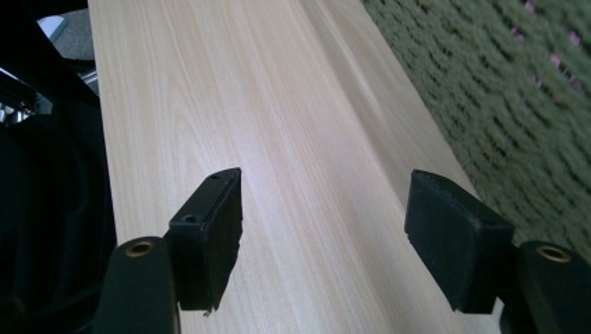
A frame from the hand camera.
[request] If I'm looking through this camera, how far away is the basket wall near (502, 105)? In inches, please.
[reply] 5.1 in.
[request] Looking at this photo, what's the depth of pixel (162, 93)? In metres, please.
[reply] 0.256 m.
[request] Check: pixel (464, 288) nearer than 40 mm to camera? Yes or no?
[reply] No.
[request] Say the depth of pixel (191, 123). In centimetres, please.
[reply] 23.9 cm.
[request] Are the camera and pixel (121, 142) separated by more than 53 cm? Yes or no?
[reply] No.
